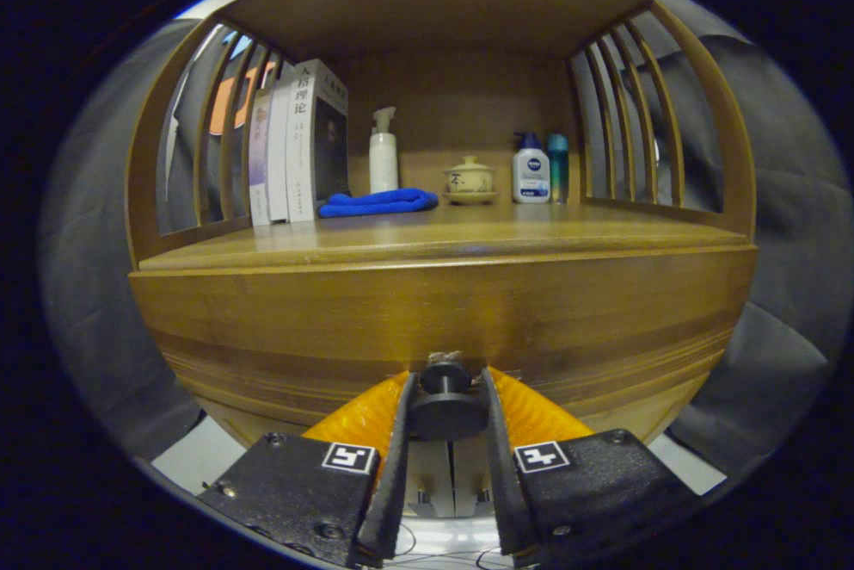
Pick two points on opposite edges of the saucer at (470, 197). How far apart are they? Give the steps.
Real size ~ 7.0 cm
Opposite edges: (446, 198), (494, 198)
Apparent size = 494 - 446 = 48 px
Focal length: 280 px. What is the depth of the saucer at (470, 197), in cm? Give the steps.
Distance = focal length * real size / apparent size = 280 * 7.0 / 48 = 40.8 cm
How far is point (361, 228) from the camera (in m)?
0.187
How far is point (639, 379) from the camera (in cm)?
15.0
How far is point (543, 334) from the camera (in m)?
0.130
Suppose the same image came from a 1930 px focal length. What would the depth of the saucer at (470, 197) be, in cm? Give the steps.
Distance = focal length * real size / apparent size = 1930 * 7.0 / 48 = 281.5 cm
